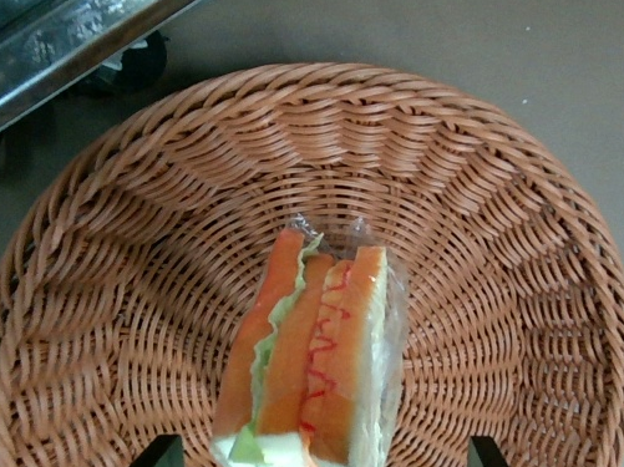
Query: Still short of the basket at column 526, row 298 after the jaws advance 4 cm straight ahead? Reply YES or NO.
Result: YES
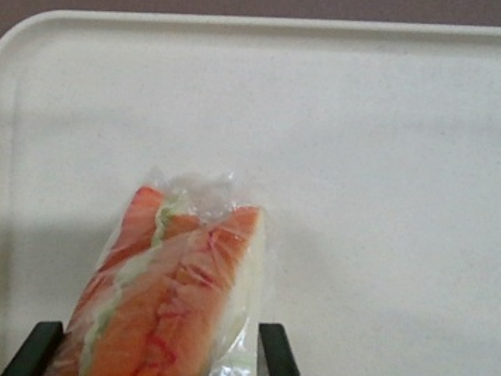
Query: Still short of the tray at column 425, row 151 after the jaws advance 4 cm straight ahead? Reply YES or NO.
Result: YES
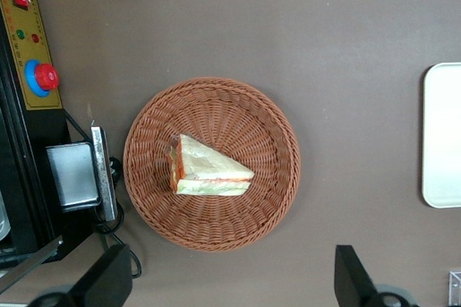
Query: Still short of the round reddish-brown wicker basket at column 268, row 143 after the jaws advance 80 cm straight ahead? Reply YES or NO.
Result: NO
